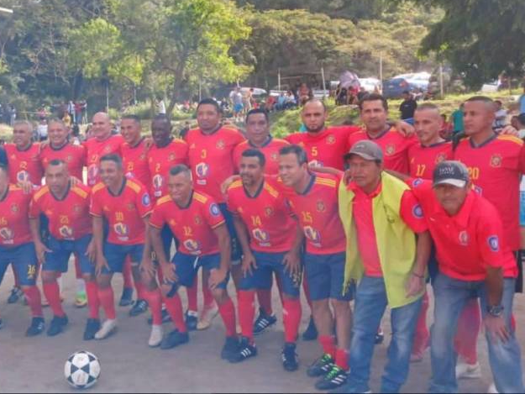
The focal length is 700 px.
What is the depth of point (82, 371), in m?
5.328
